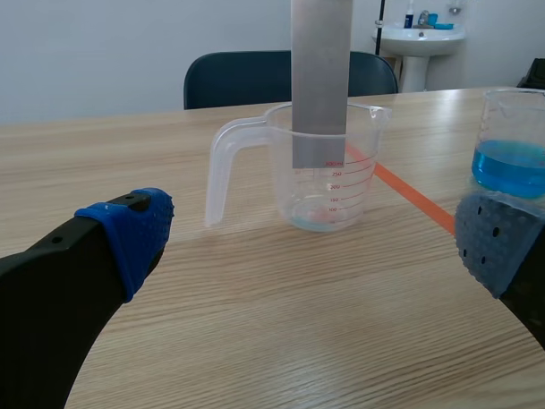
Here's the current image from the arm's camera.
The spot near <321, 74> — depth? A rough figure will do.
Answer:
Approximately 257mm.
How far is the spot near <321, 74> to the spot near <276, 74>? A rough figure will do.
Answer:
Approximately 496mm.
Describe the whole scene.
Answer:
A clear plastic measuring jug with red markings stands on a light wood table, with a flat grey metal-looking piece upright in front of or inside it. Black gripper fingers with blue tips come in from both sides, and a clear container of blue liquid is at the right. Behind the table are a dark chair back, a pale wall and a white pedestal sink.
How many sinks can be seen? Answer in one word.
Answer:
One
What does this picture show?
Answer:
It shows a gripper with blue-tipped fingers over a wooden table that holds a clear measuring jug and a container of blue liquid.
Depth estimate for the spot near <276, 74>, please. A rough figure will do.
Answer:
Approximately 723mm.
